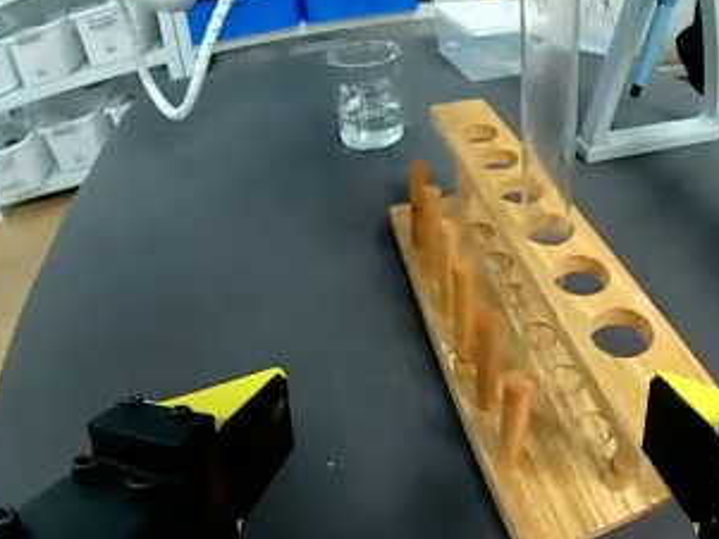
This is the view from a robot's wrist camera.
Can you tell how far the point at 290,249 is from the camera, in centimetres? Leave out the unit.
34.9
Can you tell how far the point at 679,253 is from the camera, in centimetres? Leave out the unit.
28.1
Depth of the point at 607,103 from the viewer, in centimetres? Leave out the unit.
34.7
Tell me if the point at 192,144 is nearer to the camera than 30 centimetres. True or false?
False.
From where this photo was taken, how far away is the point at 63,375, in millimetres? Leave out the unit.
285
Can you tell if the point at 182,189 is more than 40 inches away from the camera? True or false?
False.
